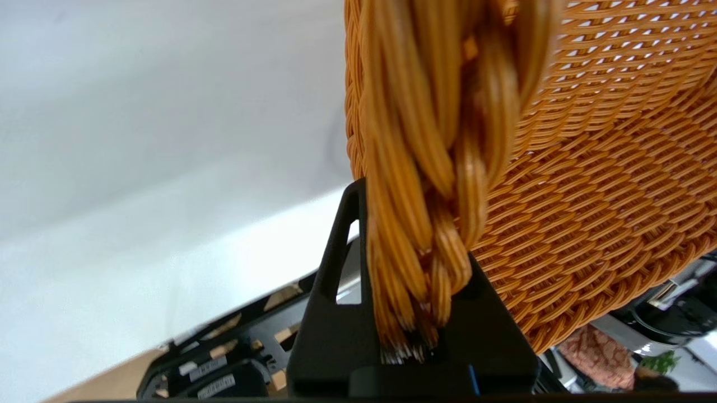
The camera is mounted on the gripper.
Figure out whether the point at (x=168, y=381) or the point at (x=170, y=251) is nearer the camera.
the point at (x=170, y=251)
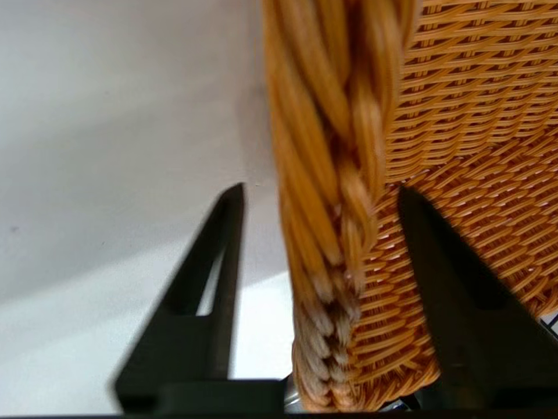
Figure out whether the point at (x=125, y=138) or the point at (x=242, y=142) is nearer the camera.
the point at (x=125, y=138)
